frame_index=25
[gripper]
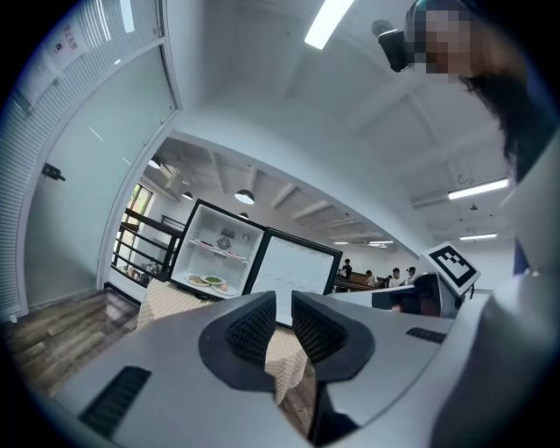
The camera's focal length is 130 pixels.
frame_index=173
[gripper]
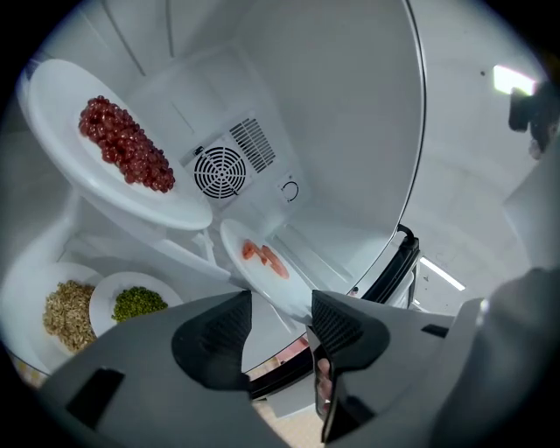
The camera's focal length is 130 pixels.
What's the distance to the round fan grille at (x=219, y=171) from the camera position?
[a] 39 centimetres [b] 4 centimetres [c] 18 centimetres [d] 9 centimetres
[c] 18 centimetres
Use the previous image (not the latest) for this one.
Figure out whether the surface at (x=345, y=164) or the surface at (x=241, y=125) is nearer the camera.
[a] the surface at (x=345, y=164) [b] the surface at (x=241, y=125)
[b] the surface at (x=241, y=125)
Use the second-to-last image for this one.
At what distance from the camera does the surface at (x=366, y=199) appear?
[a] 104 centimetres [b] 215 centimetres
[b] 215 centimetres
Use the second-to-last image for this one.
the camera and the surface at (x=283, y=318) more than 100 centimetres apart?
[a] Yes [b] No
[b] No
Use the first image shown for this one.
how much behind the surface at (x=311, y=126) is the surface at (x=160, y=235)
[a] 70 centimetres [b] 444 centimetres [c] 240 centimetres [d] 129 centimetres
[d] 129 centimetres
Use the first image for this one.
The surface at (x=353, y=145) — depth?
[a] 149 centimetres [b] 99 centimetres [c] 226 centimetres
[c] 226 centimetres
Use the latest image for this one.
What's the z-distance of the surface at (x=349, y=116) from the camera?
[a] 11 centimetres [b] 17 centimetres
[a] 11 centimetres
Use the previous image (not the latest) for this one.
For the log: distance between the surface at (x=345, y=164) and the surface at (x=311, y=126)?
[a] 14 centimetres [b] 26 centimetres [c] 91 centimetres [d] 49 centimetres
[c] 91 centimetres
